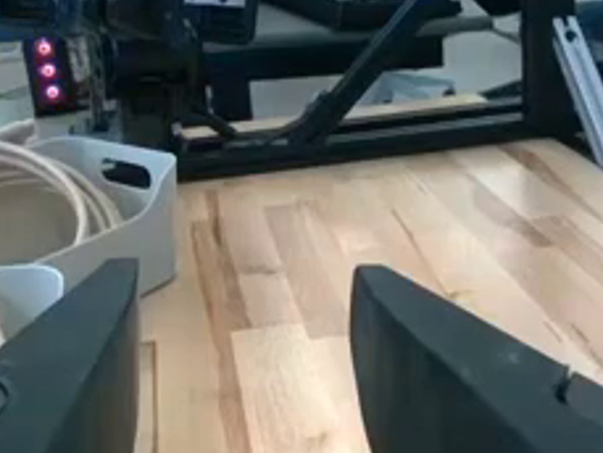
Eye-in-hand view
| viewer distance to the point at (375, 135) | 0.708 m |
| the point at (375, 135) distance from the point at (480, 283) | 0.249 m |
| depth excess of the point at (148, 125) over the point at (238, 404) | 0.212 m |
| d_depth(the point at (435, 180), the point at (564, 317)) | 0.152 m |
